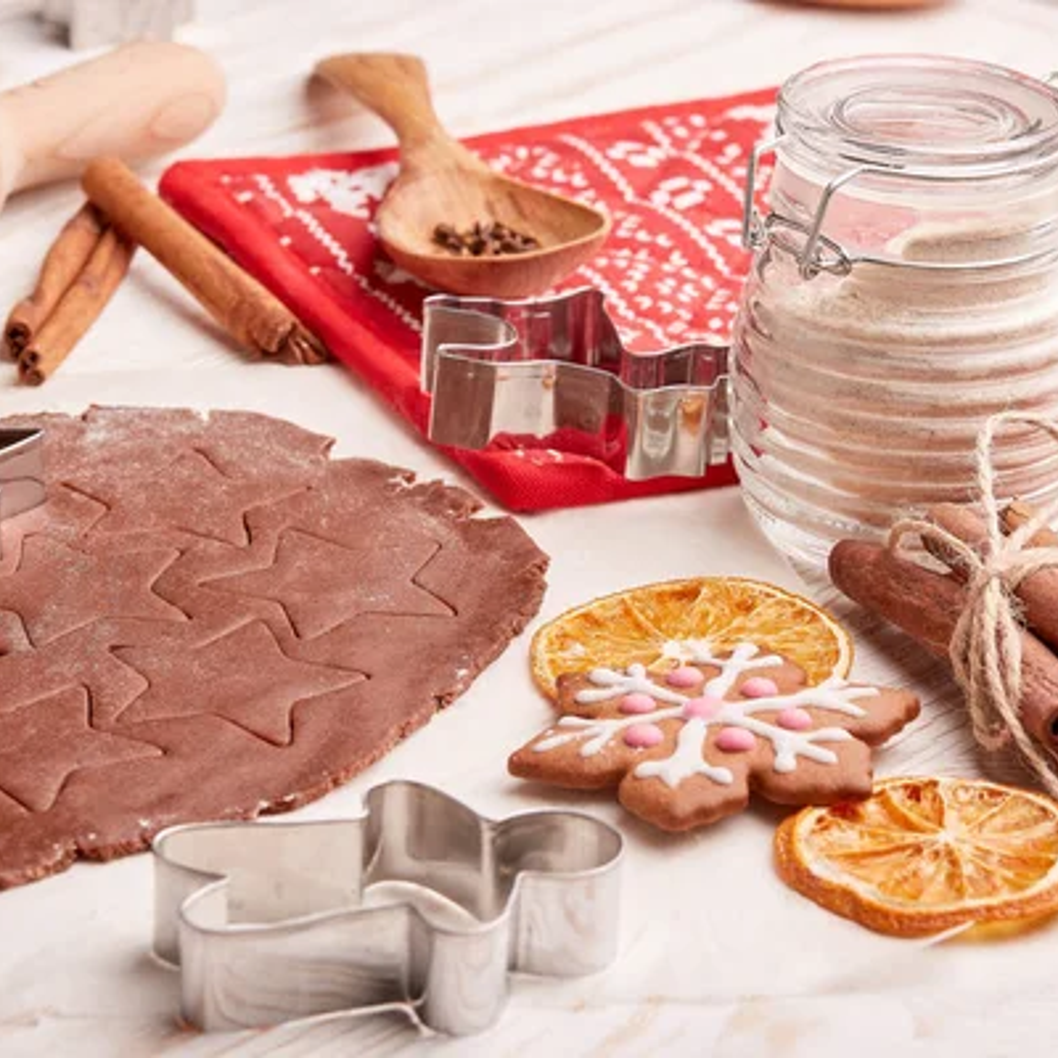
Q: How long do you think the gingerbread star cookie at column 715, row 733 is?
A. 7.7 cm
B. 14.0 cm
C. 4.2 cm
A: A
Q: checking depth order, the metal cookie cutter at column 363, row 948 or the red patterned napkin at column 638, row 265 nearer the camera?
A. the metal cookie cutter
B. the red patterned napkin
A: A
Q: how long is the metal cookie cutter at column 363, row 948 actually, not in the image
A. 4.6 cm
B. 8.0 cm
A: B
Q: Measure the straight-line distance from the red patterned napkin at column 638, row 265 to the glass jar with flour at column 911, row 294.
A. 121.3 cm
B. 65.2 cm
C. 18.9 cm
D. 35.1 cm
A: C
